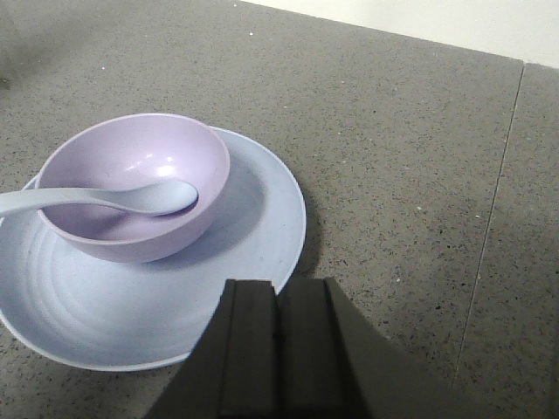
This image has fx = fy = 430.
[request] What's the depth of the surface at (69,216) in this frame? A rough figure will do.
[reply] The depth is 303 millimeters.
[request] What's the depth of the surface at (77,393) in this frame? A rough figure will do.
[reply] The depth is 260 millimeters.
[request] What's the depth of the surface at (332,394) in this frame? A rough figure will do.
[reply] The depth is 75 millimeters.
